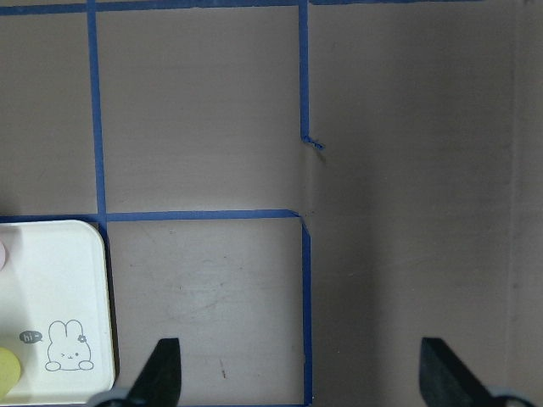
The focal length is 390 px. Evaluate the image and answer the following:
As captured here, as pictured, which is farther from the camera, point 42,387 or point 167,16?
point 42,387

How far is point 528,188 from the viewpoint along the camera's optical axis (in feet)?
1.49

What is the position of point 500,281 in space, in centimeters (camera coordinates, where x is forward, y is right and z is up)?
(46.4, 26.7, -9.1)

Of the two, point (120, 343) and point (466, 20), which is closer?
point (466, 20)

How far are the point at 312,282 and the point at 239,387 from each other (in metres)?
0.16

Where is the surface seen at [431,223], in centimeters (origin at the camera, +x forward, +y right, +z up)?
(45.9, 18.4, -2.1)

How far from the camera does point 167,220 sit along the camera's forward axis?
465mm

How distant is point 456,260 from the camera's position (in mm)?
462

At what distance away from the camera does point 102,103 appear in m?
0.45

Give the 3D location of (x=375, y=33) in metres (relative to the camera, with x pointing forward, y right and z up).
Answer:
(0.443, 0.115, 0.193)

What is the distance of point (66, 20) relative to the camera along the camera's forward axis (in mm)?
447

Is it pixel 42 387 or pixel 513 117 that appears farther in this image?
pixel 42 387

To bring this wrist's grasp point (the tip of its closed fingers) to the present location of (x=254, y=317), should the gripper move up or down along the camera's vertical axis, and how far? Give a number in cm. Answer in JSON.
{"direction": "down", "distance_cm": 7.8}

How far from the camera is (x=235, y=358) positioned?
47.7 cm

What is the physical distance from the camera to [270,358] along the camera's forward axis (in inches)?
18.75

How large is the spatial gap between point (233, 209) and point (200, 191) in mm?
44

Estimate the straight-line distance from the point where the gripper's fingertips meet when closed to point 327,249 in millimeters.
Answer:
308

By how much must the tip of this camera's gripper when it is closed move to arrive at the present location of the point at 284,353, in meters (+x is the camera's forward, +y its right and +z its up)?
(0.315, 0.001, -0.122)

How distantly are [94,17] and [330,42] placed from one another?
0.884 feet

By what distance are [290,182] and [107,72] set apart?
9.67 inches

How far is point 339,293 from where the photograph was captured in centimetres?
46.8

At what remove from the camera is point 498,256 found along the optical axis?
46.1 cm

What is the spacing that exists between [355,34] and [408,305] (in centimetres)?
32.0

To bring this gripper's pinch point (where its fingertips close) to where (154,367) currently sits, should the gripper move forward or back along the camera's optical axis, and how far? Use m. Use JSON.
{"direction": "back", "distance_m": 0.038}

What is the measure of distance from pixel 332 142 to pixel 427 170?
0.11 m
